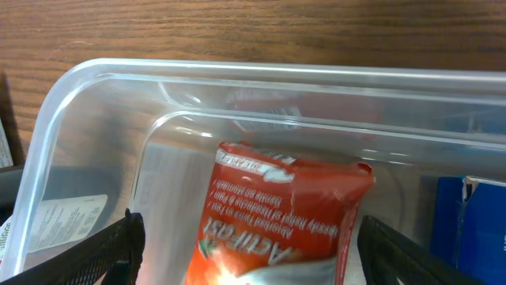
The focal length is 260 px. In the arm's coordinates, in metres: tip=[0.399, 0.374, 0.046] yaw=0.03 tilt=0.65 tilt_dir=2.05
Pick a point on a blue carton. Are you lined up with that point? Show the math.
Blue carton: pixel (468, 242)
Going straight down, the gripper lands at: (252, 234)
Error right in the image ≈ 0.077 m
Error up in the image ≈ -0.001 m
Image right, in the arm's axes = (cos(yaw), sin(yaw)) = (cos(0.03), sin(0.03)) = (1.000, 0.030)
Image up, in the arm's axes = (-sin(yaw), cos(yaw)) = (-0.030, 1.000)
Move = error right · image right + error up · image up = 0.077 · (1.000, 0.030) + (-0.001) · (-0.030, 1.000) = (0.077, 0.001) m
Goal = tip + move = (0.399, 0.374) + (0.077, 0.001) = (0.476, 0.375) m
Distance to move = √(0.077² + 0.001²) = 0.077 m
Lined up (within 0.02 m)? 0.077 ≥ 0.02, so no
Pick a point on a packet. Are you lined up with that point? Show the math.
Packet: pixel (283, 198)
Going straight down, the gripper lands at: (252, 234)
Error right in the image ≈ 0.012 m
Error up in the image ≈ 0.014 m
Image right, in the arm's axes = (cos(yaw), sin(yaw)) = (cos(0.03), sin(0.03)) = (1.000, 0.030)
Image up, in the arm's axes = (-sin(yaw), cos(yaw)) = (-0.030, 1.000)
Move = error right · image right + error up · image up = 0.012 · (1.000, 0.030) + 0.014 · (-0.030, 1.000) = (0.012, 0.014) m
Goal = tip + move = (0.399, 0.374) + (0.012, 0.014) = (0.411, 0.388) m
Distance to move = √(0.012² + 0.014²) = 0.018 m
Lined up (within 0.02 m)? 0.018 < 0.02, so yes
